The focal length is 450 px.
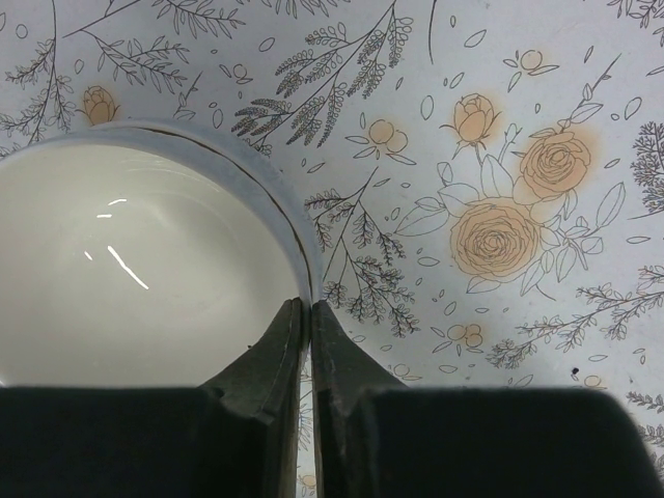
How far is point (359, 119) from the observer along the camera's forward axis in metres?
0.197

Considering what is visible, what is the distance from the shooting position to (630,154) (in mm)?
188

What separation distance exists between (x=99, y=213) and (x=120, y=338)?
5.2 centimetres

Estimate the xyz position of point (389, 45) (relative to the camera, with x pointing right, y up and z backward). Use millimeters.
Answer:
(23, 83, -185)

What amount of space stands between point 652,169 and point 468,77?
85mm

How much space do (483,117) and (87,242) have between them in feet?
0.554

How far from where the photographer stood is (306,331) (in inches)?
5.24

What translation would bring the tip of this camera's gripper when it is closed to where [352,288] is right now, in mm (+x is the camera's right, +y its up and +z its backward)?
(18, 0, -79)

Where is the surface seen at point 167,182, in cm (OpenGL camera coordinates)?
(-6.3, 2.6, -16.8)

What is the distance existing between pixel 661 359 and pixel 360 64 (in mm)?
198

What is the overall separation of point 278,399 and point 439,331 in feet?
0.576

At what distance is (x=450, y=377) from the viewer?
240 millimetres

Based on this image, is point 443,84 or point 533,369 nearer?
point 443,84

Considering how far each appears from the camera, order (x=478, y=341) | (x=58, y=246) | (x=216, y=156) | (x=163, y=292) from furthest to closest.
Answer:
1. (x=478, y=341)
2. (x=163, y=292)
3. (x=58, y=246)
4. (x=216, y=156)

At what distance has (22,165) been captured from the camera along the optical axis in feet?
0.446

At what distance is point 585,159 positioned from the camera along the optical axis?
0.628 feet

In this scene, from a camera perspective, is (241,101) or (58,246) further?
(241,101)

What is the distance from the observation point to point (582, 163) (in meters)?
0.192

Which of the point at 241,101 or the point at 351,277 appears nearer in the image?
the point at 241,101

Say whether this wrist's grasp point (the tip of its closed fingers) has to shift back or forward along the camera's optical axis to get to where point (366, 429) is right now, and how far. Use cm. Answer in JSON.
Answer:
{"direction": "back", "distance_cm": 11.4}

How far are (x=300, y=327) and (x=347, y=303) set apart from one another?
0.111 m

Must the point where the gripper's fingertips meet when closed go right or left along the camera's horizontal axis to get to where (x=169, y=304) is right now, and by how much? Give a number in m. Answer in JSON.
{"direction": "left", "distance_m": 0.060}

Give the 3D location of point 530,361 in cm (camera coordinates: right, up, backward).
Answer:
(10.0, -5.7, -23.0)

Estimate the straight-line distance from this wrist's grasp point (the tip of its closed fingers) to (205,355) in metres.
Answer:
0.063

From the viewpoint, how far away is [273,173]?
7.16 inches

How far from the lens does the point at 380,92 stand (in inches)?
7.56

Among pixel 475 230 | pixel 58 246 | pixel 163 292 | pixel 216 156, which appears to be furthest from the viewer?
pixel 475 230
